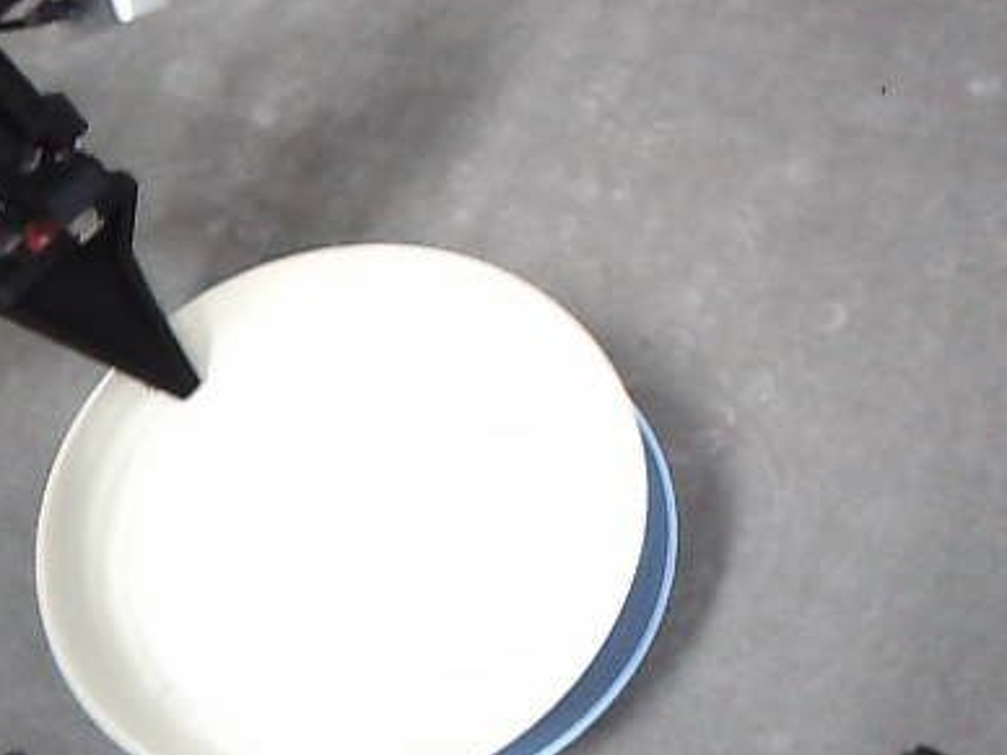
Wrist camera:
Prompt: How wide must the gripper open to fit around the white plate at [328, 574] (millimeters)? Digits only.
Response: 199

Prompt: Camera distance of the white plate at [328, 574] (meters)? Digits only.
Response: 0.413

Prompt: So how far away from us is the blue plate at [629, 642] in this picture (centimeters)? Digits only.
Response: 38.2

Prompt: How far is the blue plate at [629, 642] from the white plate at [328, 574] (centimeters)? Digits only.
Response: 10.8

